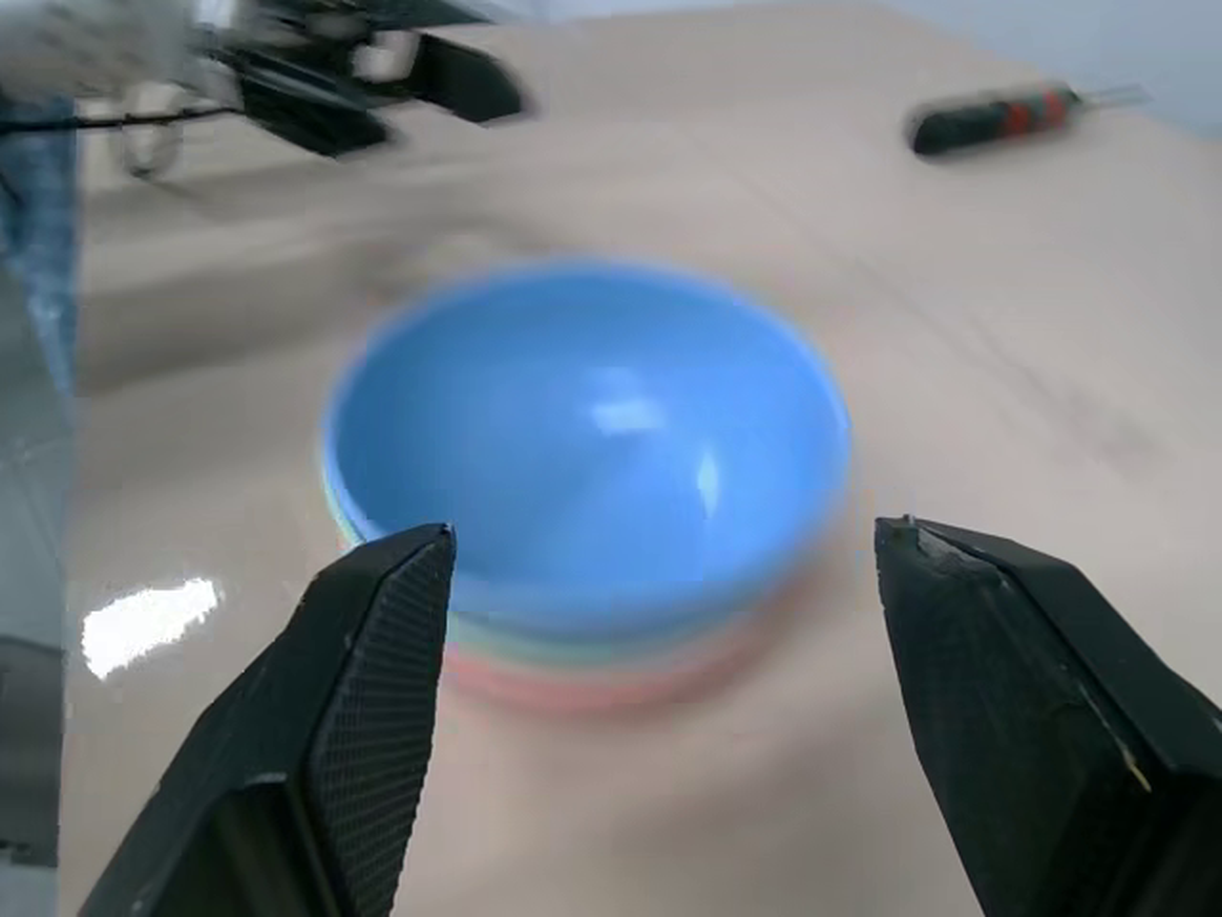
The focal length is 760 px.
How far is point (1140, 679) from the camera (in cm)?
6.2
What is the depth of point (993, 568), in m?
0.076
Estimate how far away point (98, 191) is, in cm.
43.3
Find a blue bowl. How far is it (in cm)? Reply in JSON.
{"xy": [625, 438], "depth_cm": 27.8}
